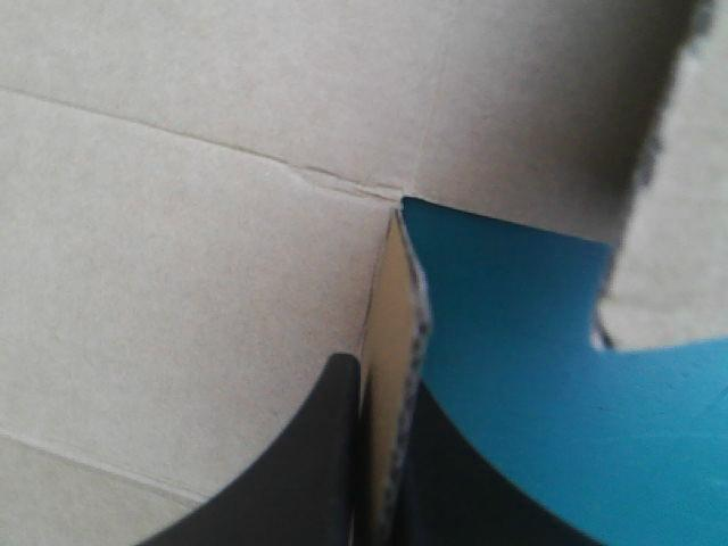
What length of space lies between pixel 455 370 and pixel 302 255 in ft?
0.169

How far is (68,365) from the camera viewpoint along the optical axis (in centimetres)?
17.4

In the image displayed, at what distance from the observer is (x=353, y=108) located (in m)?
0.137

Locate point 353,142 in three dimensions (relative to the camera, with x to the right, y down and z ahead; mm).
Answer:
(-2, -26, 139)

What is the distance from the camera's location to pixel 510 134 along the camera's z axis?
0.131 m

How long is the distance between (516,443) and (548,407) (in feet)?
0.046

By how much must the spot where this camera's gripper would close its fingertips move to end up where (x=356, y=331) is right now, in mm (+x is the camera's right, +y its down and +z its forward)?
(-3, -9, 30)

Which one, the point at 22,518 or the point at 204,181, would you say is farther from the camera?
the point at 22,518

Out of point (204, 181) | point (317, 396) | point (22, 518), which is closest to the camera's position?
point (317, 396)

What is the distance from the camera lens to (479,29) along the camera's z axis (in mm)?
127

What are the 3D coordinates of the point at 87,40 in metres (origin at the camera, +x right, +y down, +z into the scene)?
(-0.071, -0.053, 0.145)

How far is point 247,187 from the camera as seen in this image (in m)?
0.148

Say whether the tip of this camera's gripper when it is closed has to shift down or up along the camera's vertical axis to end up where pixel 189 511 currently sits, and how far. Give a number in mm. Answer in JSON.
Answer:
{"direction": "down", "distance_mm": 52}

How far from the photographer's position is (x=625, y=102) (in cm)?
12.4

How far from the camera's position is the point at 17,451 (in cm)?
18.6

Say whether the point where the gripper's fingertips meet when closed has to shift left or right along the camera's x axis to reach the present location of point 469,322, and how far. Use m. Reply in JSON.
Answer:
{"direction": "right", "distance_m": 0.026}

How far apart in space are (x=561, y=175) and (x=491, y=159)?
16 mm

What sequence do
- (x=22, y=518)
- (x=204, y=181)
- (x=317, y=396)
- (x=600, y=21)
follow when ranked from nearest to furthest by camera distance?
(x=317, y=396) → (x=600, y=21) → (x=204, y=181) → (x=22, y=518)

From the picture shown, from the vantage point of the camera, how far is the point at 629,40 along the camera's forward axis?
0.121 meters

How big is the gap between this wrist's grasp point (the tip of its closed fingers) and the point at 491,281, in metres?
0.044

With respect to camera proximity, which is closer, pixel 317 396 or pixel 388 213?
pixel 317 396

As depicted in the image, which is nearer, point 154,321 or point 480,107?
point 480,107

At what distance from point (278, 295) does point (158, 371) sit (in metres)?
0.047

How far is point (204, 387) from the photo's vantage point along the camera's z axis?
168mm

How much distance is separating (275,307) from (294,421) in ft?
0.226

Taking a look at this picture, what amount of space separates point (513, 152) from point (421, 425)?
7.1 cm

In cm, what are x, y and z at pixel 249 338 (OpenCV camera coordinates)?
(-3.2, 2.6, 16.1)
